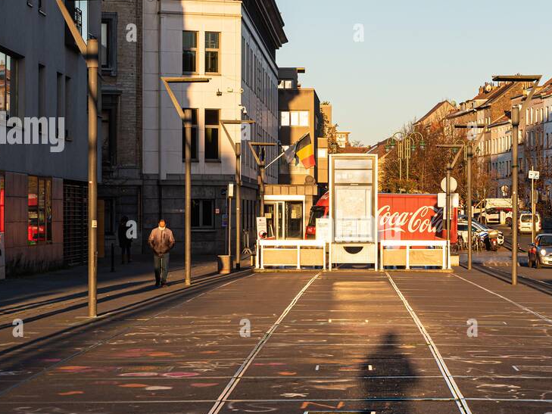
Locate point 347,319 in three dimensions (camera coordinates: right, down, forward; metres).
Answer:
(1.30, 2.03, 21.54)

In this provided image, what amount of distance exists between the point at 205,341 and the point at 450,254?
29.3 metres

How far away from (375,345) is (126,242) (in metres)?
40.7

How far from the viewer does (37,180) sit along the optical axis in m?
39.5

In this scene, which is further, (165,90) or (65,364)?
(165,90)

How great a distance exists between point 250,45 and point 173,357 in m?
60.2

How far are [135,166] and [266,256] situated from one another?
22.7 meters

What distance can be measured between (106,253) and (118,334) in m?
39.9

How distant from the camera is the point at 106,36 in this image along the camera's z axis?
2574 inches

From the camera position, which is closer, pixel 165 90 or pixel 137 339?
pixel 137 339

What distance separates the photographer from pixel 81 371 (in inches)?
555

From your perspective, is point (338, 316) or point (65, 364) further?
point (338, 316)

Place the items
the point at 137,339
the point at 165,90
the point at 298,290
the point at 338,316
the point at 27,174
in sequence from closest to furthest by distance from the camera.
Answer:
the point at 137,339 → the point at 338,316 → the point at 298,290 → the point at 27,174 → the point at 165,90

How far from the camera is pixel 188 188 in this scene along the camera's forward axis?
114ft

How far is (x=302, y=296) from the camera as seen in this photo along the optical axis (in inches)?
1121

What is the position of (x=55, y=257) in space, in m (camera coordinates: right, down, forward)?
(-7.56, 1.76, 41.60)

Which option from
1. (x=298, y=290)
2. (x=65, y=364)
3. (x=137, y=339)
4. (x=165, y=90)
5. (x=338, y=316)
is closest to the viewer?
(x=65, y=364)

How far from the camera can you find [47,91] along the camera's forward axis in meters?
40.9

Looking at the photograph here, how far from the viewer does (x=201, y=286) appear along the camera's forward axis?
33.3 meters

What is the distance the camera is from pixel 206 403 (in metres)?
11.5

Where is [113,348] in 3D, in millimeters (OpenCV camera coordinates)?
(-2254, 1966, 16654)

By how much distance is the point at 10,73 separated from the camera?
1450 inches

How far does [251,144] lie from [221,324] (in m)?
39.8
